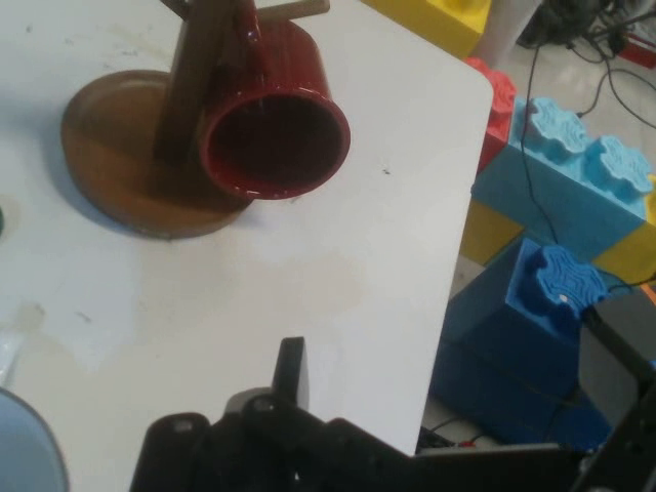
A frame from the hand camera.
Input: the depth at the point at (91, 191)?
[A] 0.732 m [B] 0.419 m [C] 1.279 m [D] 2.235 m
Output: [B] 0.419 m
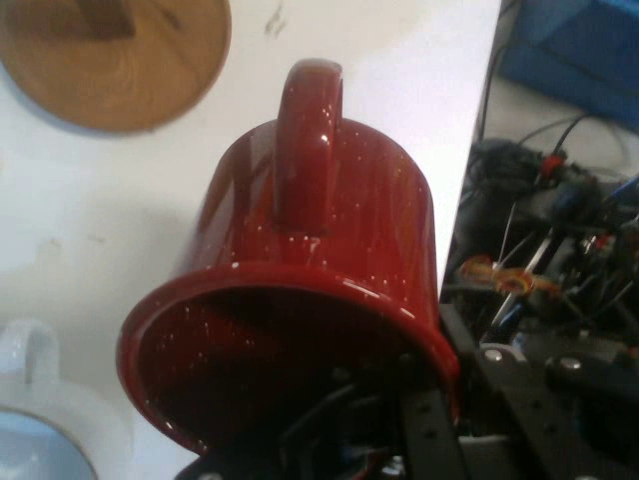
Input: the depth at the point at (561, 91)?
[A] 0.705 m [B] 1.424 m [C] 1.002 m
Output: [C] 1.002 m
